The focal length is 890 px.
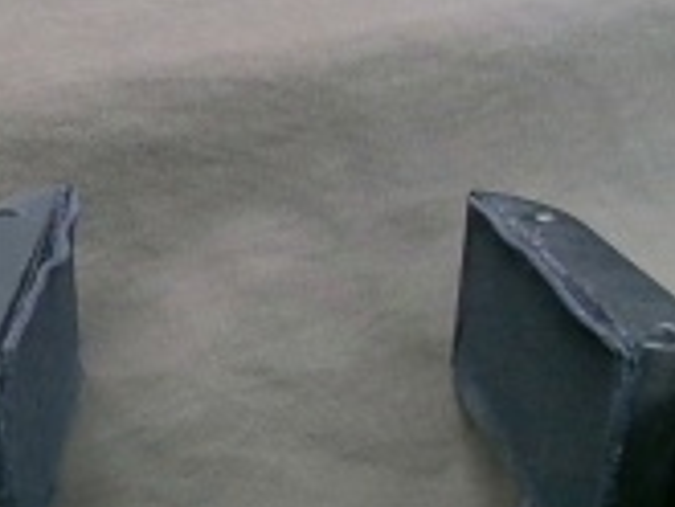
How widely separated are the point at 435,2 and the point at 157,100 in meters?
0.056

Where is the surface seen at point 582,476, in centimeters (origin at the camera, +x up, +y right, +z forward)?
(-2.0, 2.2, 8.6)

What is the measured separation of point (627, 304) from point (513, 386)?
0.066 ft

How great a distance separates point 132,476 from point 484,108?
0.289ft

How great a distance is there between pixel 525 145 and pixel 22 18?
9.5 centimetres

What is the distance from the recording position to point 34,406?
0.273 ft

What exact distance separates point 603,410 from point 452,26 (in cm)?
9.9

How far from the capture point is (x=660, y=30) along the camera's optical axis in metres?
0.168

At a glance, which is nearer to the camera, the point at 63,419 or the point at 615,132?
the point at 63,419

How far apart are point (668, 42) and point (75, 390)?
122mm

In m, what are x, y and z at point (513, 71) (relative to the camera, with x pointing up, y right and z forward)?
(0.032, 0.030, 0.163)

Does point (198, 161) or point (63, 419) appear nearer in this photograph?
point (63, 419)

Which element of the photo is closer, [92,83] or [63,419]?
[63,419]

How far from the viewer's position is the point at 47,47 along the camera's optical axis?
0.156 meters

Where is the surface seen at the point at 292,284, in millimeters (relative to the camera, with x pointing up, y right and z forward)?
(-5, -8, 148)

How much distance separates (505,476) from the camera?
124mm

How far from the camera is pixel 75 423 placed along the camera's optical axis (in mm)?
116

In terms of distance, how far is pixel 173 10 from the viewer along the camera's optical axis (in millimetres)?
163

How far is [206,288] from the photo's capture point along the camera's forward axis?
0.146m

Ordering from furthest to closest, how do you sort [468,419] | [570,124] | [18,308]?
[570,124] → [468,419] → [18,308]

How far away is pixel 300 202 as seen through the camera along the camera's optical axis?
6.03 inches

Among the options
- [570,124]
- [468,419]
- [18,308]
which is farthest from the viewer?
[570,124]

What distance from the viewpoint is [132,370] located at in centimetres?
13.0
